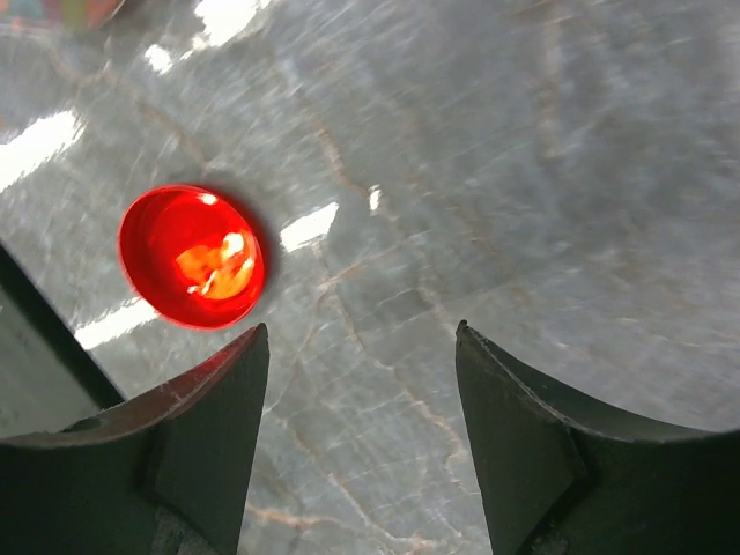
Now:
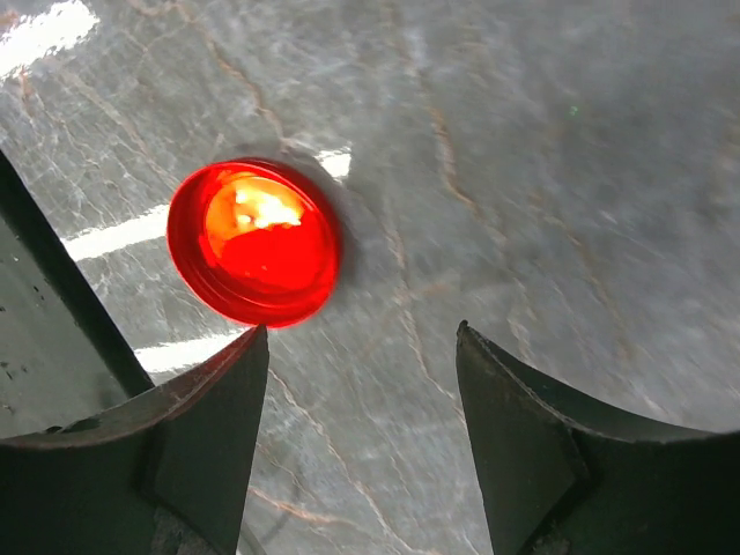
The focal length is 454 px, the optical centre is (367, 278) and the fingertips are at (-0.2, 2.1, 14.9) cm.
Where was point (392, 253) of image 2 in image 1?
[309, 245]
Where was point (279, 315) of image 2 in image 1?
[224, 315]
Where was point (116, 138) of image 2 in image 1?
[73, 185]
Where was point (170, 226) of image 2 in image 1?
[123, 250]
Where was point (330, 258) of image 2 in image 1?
[258, 259]
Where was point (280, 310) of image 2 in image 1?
[223, 311]
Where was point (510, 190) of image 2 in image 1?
[390, 173]
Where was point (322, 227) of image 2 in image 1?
[246, 232]
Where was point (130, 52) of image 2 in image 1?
[75, 115]
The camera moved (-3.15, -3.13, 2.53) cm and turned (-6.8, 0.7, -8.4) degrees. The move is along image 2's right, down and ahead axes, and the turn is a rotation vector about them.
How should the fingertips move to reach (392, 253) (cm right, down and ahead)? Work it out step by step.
In image 1: (309, 245)
Lens distortion: small
Without the rotation = (309, 245) rotated by (6.8, -0.7, 8.4) degrees = (312, 181)
Shift in x = 312 - 392 = -80 px
Pixels from centre = 312 - 367 = -55 px
Depth = (focal length × move right - pixels from centre × move ahead) / shift = (454 × (-3.15) - (-55) × 2.53) / (-80) = (-1430.1 - (-139.15)) / (-80) = -1290.95 / (-80) = 16.1 cm
Right of the camera = (x - centre x) × depth / focal length = (392 - 367) × 16.1 / 454 = 0.9 cm
Down from the camera = (y - centre y) × depth / focal length = (253 - 278) × 16.1 / 454 = -0.9 cm
Offset = (right, down, depth) - fingertips = (0.9, -0.9, 16.1) - (-0.2, 2.1, 14.9) = (1.1, -3.0, 1.2) cm
If I closed now, would that point be between the fingertips? no
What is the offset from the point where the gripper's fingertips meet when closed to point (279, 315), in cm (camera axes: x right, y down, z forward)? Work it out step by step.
In image 1: (224, 315)
Lens distortion: small
Without the rotation = (224, 315) rotated by (6.8, -0.7, 8.4) degrees = (218, 239)
Shift in y = 239 - 315 = -76 px
Pixels from centre = 239 - 278 = -39 px
Depth = (focal length × move down - pixels from centre × move ahead) / shift = (454 × (-3.13) - (-39) × 2.53) / (-76) = (-1421.02 - (-98.67)) / (-76) = -1322.35 / (-76) = 17.4 cm
Right of the camera = (x - centre x) × depth / focal length = (279 - 367) × 17.4 / 454 = -3.4 cm
Down from the camera = (y - centre y) × depth / focal length = (315 - 278) × 17.4 / 454 = 1.4 cm
Offset = (right, down, depth) - fingertips = (-3.4, 1.4, 17.4) - (-0.2, 2.1, 14.9) = (-3.2, -0.7, 2.5) cm
If I closed now, would that point be between the fingertips? no
